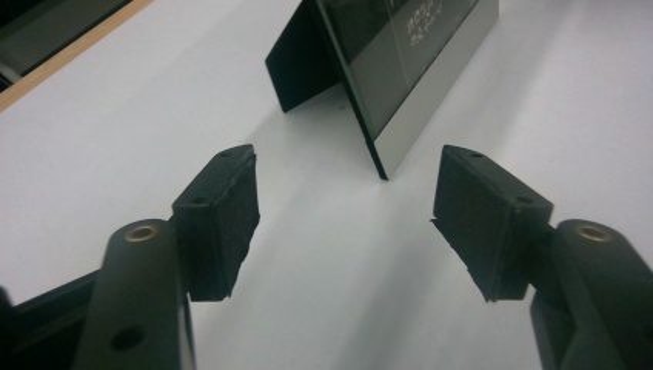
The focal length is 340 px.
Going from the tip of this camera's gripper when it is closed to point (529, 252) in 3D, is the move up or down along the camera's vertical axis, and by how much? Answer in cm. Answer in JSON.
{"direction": "down", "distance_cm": 1.9}

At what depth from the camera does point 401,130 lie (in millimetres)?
177

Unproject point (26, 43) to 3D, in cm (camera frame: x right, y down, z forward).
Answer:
(-121.6, -57.3, 134.9)

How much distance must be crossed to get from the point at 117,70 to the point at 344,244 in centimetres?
28.2

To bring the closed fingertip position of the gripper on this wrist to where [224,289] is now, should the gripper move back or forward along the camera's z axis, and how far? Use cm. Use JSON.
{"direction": "back", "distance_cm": 2.1}

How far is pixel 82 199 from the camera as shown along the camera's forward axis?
0.220 m

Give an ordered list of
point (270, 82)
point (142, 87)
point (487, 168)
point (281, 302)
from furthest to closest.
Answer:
point (142, 87), point (270, 82), point (281, 302), point (487, 168)

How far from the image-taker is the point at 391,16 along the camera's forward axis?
149 mm

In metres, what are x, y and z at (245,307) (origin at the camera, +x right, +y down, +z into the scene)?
(-0.038, 0.057, 0.157)

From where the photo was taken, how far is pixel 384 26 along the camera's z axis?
0.482 feet

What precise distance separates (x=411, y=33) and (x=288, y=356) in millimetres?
160

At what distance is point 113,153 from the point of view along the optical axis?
0.241 m

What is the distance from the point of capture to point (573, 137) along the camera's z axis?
172mm

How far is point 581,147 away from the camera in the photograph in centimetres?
16.8

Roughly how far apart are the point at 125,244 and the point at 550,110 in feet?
0.689

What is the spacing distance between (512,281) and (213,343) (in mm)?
130

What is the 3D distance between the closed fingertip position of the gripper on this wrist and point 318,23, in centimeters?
5.7

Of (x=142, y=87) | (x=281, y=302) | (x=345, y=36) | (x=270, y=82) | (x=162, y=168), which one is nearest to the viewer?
(x=345, y=36)

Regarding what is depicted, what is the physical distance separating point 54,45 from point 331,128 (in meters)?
1.788

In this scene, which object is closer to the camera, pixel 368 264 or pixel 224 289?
pixel 224 289

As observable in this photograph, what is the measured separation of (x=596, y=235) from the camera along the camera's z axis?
65mm

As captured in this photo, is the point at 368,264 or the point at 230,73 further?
the point at 230,73

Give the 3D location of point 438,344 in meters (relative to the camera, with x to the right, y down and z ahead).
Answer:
(0.044, 0.063, 0.132)

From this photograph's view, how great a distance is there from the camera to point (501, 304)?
13.6 cm

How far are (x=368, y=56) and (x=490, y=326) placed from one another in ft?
0.398

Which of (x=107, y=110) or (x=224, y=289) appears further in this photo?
(x=107, y=110)

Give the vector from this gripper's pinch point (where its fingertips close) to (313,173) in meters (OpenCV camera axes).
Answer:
(-0.012, -0.002, 0.086)
